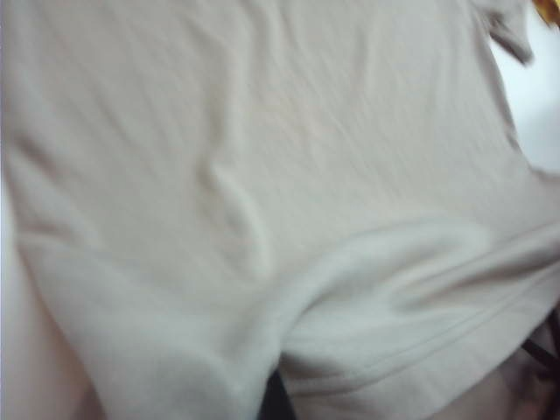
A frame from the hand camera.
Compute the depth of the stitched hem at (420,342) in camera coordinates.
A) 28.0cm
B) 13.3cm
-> A) 28.0cm
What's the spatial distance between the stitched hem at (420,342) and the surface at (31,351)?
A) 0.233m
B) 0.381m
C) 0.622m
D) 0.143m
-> A) 0.233m
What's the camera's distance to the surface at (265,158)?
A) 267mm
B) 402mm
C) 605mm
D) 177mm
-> A) 267mm
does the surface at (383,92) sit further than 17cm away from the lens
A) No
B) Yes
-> B) Yes
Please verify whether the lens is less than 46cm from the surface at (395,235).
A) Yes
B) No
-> A) Yes
